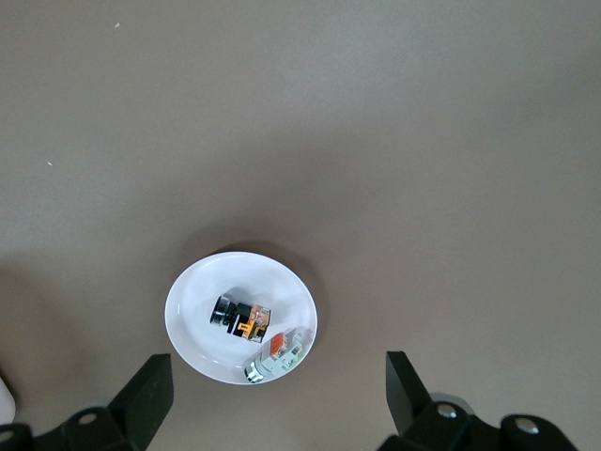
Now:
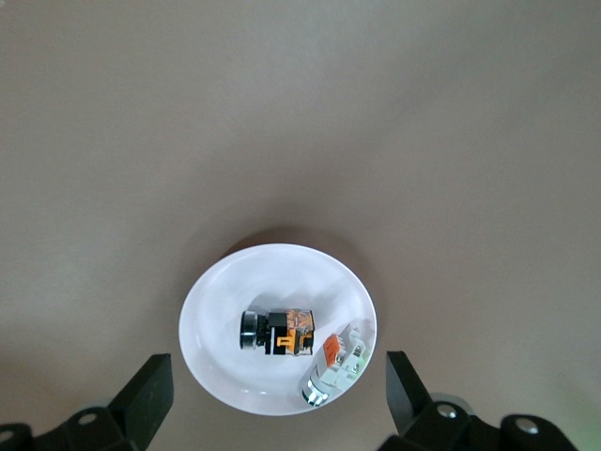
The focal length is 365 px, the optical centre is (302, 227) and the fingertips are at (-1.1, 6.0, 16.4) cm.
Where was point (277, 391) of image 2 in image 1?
[226, 363]
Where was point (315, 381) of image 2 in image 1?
[257, 364]
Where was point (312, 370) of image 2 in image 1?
[257, 355]
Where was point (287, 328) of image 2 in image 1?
[249, 318]
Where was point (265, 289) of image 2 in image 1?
[241, 284]
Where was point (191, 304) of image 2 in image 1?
[181, 281]
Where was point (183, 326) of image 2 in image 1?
[170, 296]
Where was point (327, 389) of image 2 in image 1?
[264, 372]
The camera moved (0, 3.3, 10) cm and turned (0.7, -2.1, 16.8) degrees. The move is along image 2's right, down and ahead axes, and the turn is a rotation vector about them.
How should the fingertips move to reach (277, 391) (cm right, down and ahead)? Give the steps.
Match in image 1: (226, 363)
Lens distortion: small
Corrected for the turn = (226, 363) rotated by (-0.7, 2.1, -16.8) degrees = (282, 382)
Parallax in y = 382 - 391 = -9 px, too small to triangulate
Depth ≈ 37.6 cm
Right of the camera ≈ -2.6 cm
Down from the camera ≈ 17.1 cm
Offset = (right, down, depth) - fingertips = (-2.6, 17.1, 37.6) - (-1.1, 6.0, 16.4) = (-1.5, 11.1, 21.2) cm
Would the fingertips close on that exact spot? no
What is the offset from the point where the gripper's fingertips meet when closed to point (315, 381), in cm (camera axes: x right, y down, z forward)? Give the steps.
Match in image 1: (257, 364)
Lens distortion: small
Corrected for the turn = (257, 364) rotated by (-0.7, 2.1, -16.8) degrees = (312, 374)
Parallax in y = 374 - 381 = -7 px, too small to triangulate
Depth ≈ 35.1 cm
Right of the camera ≈ 1.3 cm
Down from the camera ≈ 15.0 cm
Offset = (right, down, depth) - fingertips = (1.3, 15.0, 35.1) - (-1.1, 6.0, 16.4) = (2.4, 9.0, 18.7) cm
Would the fingertips close on that exact spot? no
